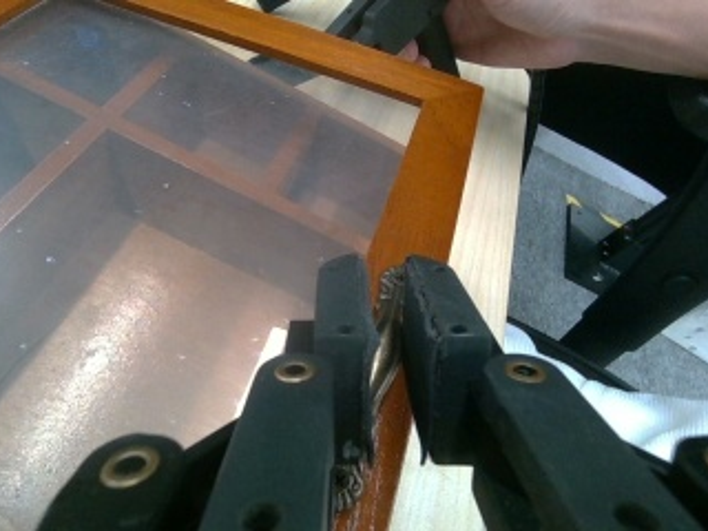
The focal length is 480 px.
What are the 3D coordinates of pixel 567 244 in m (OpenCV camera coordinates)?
(0.644, -0.064, 1.475)

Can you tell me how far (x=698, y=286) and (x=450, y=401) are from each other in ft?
1.381

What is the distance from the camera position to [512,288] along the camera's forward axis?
130.3 cm

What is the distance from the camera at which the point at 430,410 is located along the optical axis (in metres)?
0.081

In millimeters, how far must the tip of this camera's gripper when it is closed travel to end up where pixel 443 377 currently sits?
38

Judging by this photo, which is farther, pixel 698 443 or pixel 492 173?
pixel 492 173

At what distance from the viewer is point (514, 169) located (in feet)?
1.144

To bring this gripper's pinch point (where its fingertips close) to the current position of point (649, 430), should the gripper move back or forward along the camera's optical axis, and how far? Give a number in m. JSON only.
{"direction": "forward", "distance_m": 0.210}

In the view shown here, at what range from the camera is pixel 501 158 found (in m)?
0.350

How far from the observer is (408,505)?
196 mm

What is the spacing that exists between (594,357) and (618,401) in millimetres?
163

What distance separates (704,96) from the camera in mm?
294

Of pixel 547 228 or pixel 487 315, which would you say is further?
pixel 547 228

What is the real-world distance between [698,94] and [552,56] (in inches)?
3.49

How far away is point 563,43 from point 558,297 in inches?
46.01

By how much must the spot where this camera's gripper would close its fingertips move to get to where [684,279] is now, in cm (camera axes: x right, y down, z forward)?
(26.7, 0.4, 28.9)

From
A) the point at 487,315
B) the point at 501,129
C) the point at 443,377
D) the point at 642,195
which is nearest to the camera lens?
the point at 443,377

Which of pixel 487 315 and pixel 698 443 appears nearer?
pixel 698 443

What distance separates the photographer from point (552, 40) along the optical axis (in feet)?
0.968

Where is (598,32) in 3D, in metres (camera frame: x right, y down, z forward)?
(0.142, -0.136, 0.284)

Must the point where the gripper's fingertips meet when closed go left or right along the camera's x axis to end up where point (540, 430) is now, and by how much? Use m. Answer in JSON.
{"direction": "right", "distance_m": 0.018}

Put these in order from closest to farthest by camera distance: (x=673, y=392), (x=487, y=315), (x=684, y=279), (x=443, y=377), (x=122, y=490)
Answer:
(x=122, y=490)
(x=443, y=377)
(x=487, y=315)
(x=684, y=279)
(x=673, y=392)

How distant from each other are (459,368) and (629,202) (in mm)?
1943

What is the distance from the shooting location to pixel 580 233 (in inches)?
60.00

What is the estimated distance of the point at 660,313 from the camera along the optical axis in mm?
436

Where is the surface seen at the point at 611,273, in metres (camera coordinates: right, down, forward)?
(0.767, 0.023, 1.456)

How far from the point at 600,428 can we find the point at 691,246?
39.9cm
